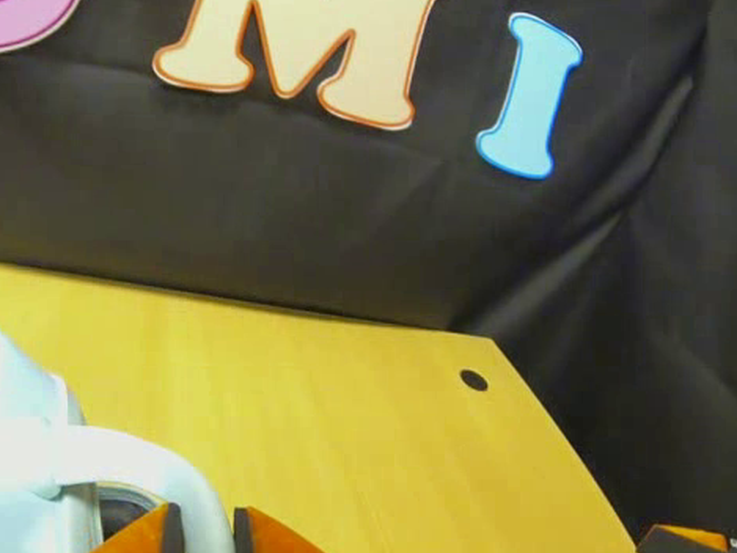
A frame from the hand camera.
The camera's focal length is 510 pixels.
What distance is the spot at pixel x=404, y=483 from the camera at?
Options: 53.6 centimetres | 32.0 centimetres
53.6 centimetres
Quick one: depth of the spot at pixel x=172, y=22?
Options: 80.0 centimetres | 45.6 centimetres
45.6 centimetres
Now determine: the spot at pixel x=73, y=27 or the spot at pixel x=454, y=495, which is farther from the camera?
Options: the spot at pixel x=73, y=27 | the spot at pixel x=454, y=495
the spot at pixel x=454, y=495
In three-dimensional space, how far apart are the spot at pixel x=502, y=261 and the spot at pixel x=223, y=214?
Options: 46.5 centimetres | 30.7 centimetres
46.5 centimetres
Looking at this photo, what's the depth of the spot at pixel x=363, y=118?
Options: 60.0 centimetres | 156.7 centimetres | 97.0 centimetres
60.0 centimetres
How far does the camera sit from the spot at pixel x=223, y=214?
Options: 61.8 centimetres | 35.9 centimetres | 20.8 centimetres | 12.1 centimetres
61.8 centimetres
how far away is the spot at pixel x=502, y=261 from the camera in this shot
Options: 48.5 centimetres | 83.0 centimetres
83.0 centimetres
